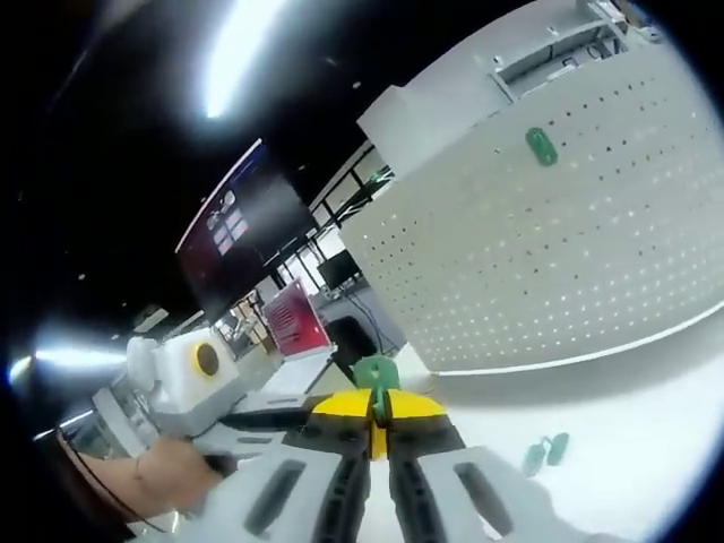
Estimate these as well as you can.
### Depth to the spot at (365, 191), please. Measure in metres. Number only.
4.169

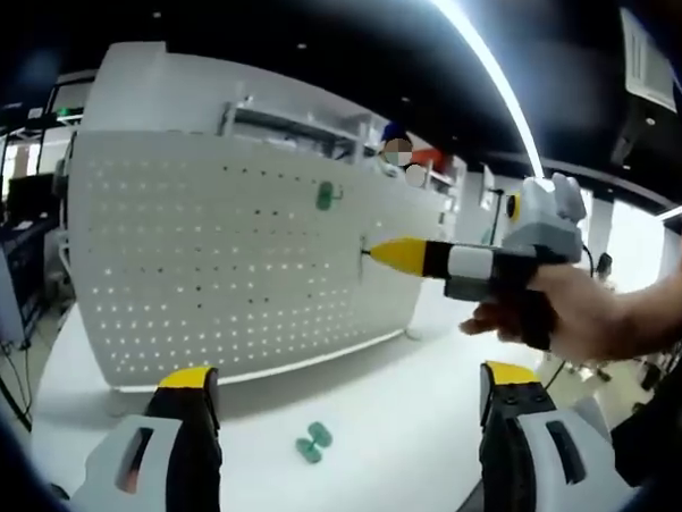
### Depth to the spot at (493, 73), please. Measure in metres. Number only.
1.386

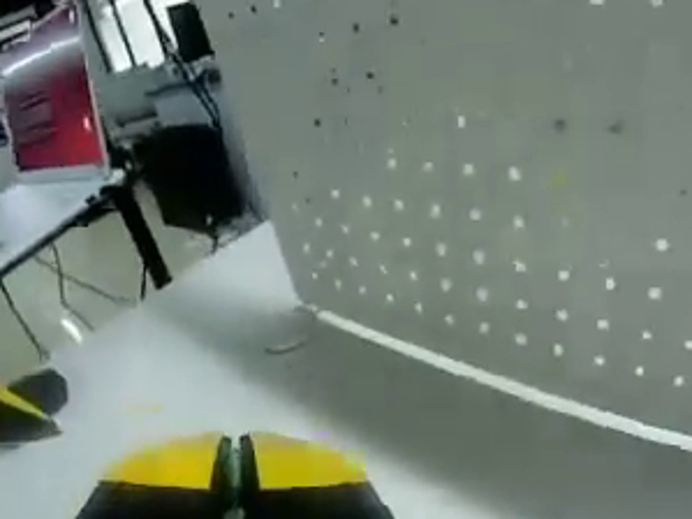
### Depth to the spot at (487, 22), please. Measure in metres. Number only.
0.190

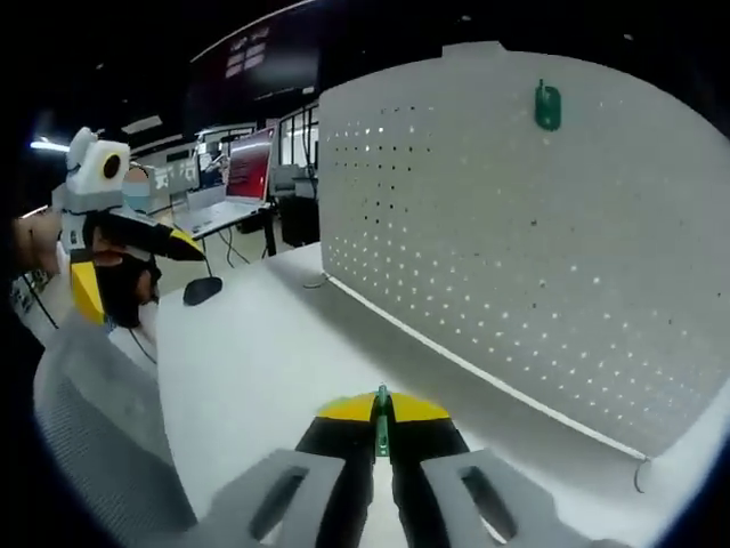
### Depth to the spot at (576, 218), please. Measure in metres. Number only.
0.150

